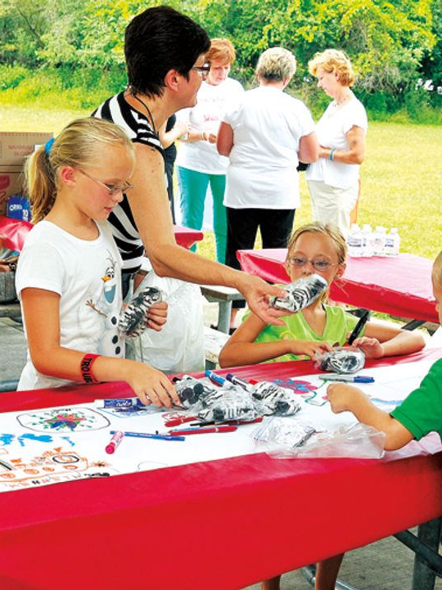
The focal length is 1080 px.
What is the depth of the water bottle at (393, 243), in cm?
579.7
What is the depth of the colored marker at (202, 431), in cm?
254.5
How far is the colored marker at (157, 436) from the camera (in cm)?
247.5
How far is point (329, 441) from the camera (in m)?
2.455
